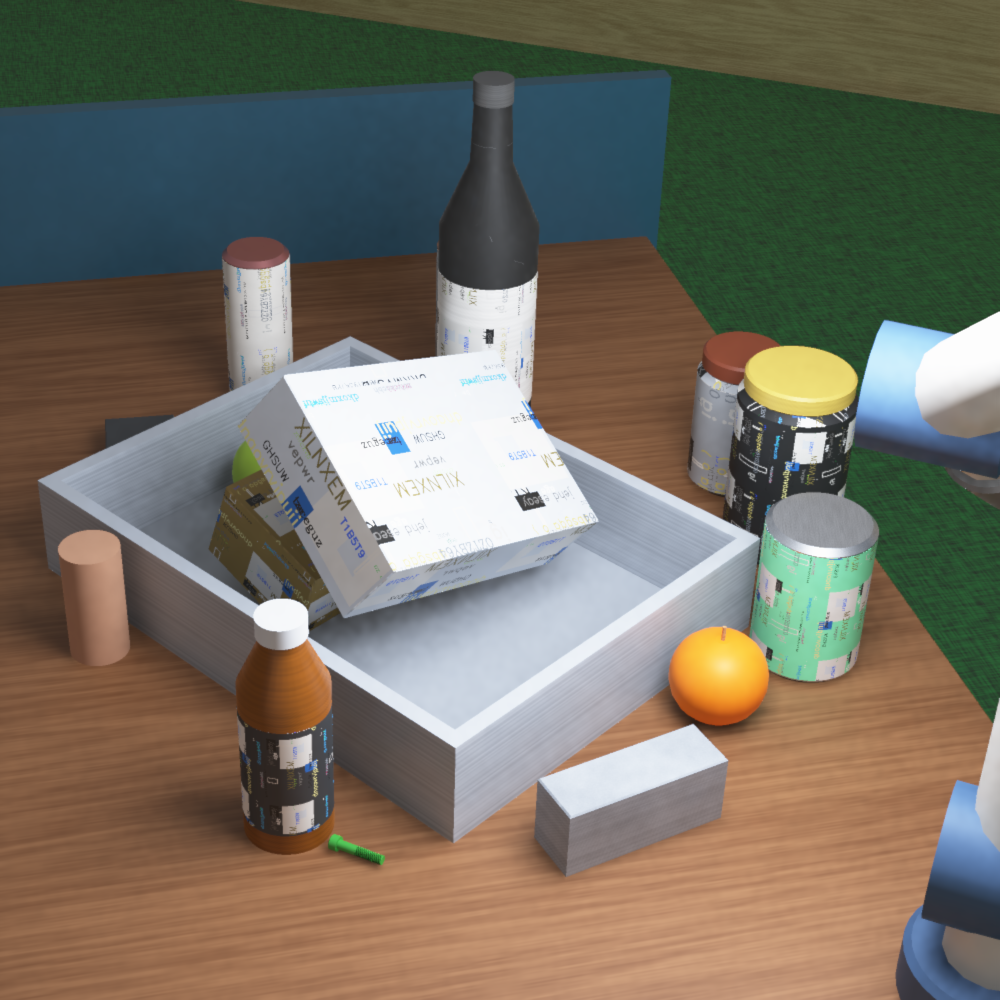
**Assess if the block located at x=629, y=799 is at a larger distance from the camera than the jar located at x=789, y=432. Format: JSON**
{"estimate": false}

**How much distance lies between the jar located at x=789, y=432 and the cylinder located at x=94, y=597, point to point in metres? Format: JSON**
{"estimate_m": 0.48}

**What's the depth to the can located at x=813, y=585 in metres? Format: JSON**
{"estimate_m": 1.19}

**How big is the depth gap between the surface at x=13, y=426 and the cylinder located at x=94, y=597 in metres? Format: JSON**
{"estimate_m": 0.28}

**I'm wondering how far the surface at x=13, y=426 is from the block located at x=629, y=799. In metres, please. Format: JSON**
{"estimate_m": 0.66}

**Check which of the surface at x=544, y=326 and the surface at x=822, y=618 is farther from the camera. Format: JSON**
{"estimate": "surface at x=544, y=326"}

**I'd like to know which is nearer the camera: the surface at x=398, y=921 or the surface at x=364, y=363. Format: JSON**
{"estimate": "surface at x=398, y=921"}

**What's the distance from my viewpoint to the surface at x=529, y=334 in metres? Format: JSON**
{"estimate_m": 1.42}

